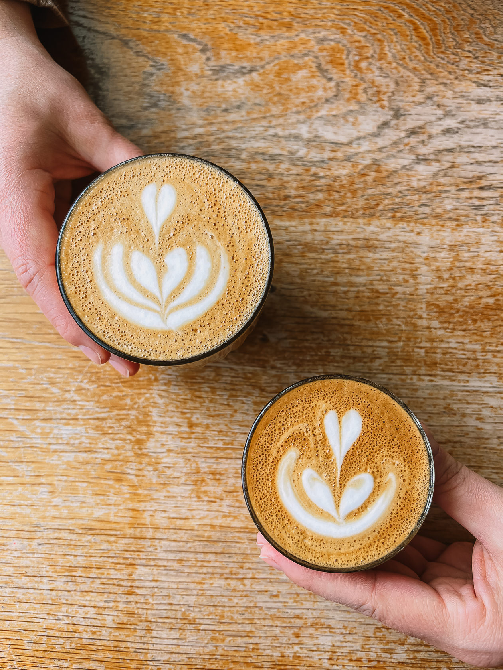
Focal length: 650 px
Is it pixel (468, 288) or the dark glass rim at (154, 359) that's closer to the camera?
The dark glass rim at (154, 359) is nearer.

Which is nearer to us in this shot, the latte cup at (165, 260) or pixel (189, 448)?
I'd say the latte cup at (165, 260).

Give an estimate of the distance between the latte cup at (165, 260) and pixel (112, 385).
Around 8.4 cm, point to point.

